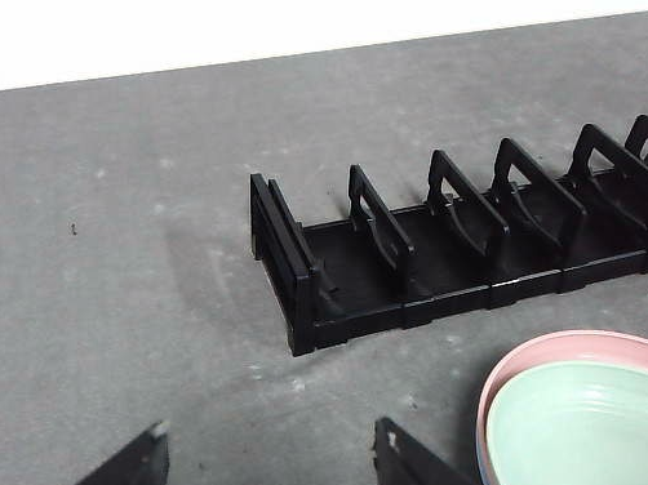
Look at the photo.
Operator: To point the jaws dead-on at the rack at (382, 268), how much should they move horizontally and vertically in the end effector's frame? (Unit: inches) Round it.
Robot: right 3, down 3
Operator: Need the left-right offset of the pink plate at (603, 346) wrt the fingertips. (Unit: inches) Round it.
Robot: right 9
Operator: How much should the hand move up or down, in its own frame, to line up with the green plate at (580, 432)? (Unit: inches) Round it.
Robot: down 5
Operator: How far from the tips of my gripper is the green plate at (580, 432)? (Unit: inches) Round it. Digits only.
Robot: 13
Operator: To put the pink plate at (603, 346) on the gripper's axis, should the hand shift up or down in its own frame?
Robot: down
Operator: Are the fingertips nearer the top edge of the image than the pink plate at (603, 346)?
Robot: no
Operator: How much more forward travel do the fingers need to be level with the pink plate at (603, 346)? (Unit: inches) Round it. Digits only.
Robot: 10
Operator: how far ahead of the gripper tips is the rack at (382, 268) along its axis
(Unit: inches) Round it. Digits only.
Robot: 13
